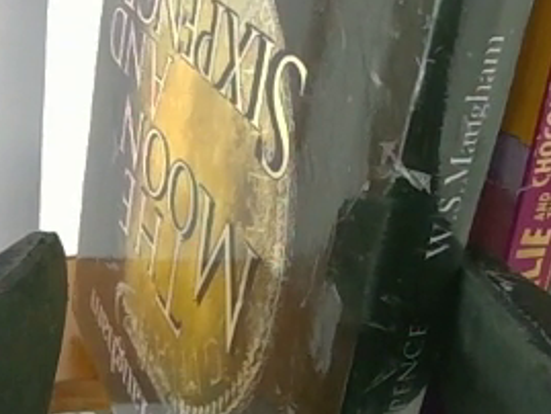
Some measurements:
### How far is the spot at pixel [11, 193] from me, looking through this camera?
589 millimeters

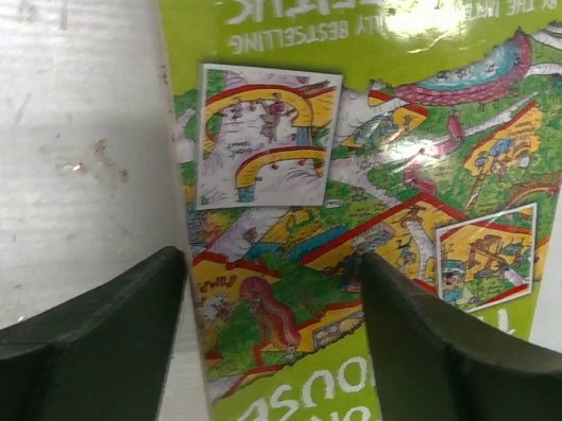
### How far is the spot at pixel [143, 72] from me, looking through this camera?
136 millimeters

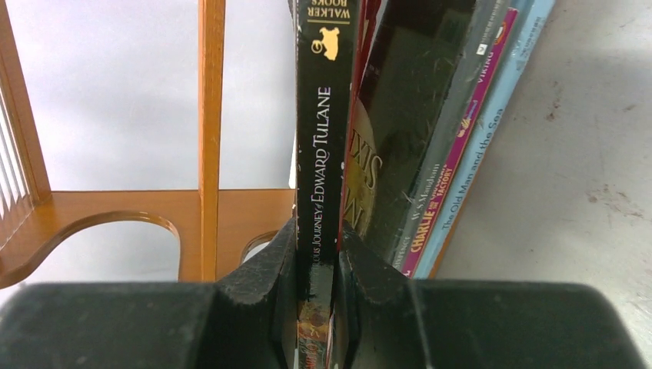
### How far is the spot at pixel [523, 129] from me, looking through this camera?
177 millimeters

